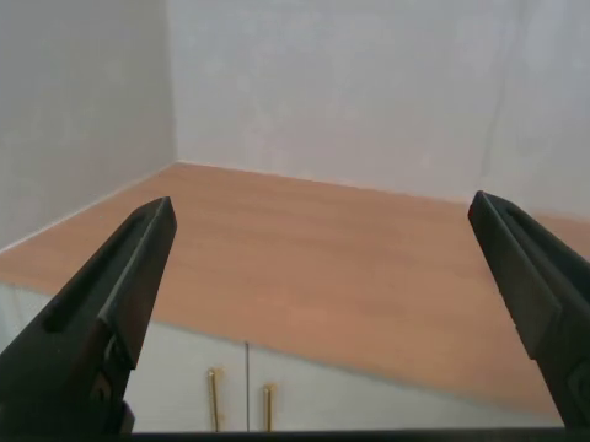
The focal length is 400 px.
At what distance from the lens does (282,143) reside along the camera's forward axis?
1.017 metres

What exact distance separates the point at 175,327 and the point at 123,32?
674 millimetres

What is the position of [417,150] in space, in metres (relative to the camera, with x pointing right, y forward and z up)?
(0.291, 0.947, 0.168)

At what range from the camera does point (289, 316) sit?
533 mm

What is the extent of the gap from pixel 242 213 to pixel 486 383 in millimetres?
529

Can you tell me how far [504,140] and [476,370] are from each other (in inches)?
24.34

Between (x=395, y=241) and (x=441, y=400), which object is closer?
(x=441, y=400)

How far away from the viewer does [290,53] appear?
0.920 m

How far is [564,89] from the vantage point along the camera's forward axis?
825mm

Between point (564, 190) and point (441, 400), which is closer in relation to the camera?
point (441, 400)

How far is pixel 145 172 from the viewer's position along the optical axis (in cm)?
99.6

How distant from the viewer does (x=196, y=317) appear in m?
0.523

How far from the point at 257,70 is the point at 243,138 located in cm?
17.2

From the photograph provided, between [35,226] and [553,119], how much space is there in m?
1.065

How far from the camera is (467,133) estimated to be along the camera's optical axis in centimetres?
90.5

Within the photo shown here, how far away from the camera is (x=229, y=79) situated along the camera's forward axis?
38.51 inches

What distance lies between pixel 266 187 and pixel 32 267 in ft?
1.673

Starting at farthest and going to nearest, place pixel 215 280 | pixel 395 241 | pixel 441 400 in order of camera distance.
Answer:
pixel 395 241
pixel 215 280
pixel 441 400

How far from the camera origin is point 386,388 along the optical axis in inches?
19.01

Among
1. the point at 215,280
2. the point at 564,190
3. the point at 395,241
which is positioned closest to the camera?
the point at 215,280

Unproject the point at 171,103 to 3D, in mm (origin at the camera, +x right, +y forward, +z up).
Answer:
(-323, 1044, 307)

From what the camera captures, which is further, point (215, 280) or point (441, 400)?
point (215, 280)

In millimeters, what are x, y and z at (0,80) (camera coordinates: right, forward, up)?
(-462, 620, 221)
